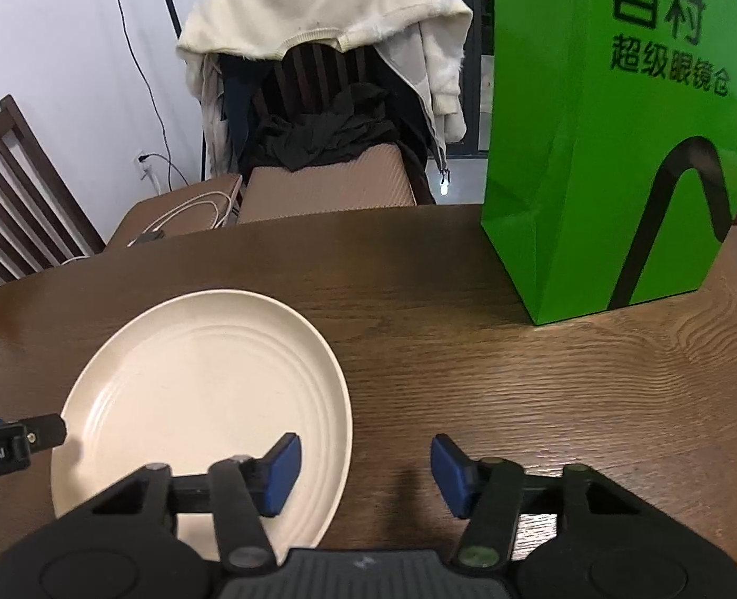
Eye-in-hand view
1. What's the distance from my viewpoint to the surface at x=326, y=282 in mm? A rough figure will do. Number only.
276
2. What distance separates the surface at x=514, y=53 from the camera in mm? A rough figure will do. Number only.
170
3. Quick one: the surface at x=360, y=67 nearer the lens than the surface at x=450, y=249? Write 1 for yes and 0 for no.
0
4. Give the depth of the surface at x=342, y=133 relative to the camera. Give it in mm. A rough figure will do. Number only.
880
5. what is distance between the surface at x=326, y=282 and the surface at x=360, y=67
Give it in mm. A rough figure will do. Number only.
810
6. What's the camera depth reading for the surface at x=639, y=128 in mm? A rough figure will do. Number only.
140
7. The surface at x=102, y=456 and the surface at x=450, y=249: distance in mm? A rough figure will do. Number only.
283
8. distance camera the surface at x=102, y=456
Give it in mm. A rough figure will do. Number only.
194
